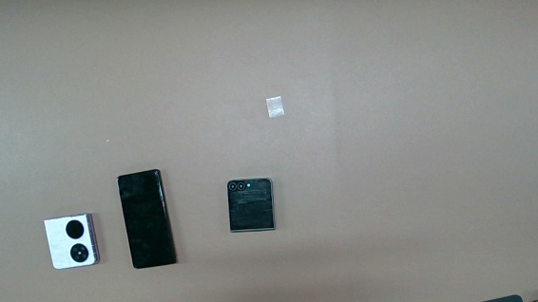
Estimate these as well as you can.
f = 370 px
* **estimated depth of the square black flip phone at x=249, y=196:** 589 millimeters
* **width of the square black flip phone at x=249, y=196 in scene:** 69 millimeters
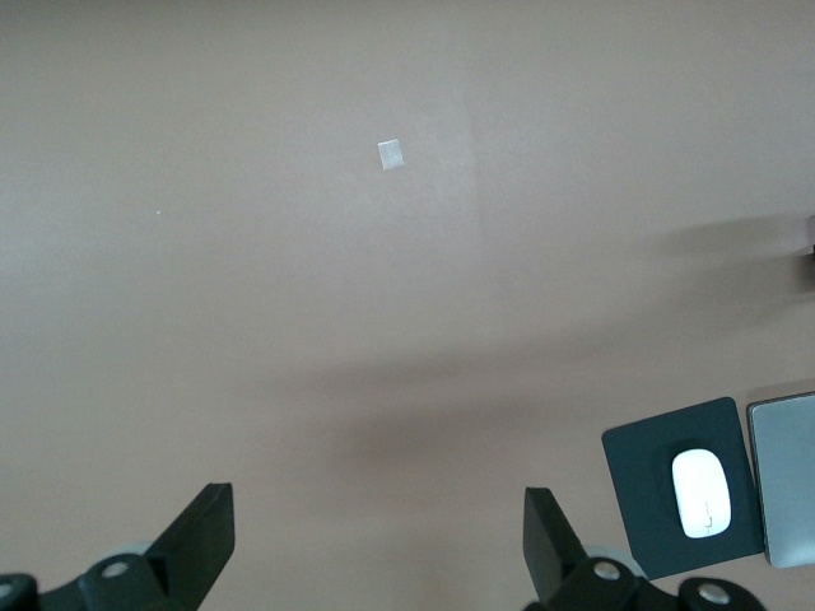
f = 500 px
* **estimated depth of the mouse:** 573 millimeters
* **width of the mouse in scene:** 58 millimeters
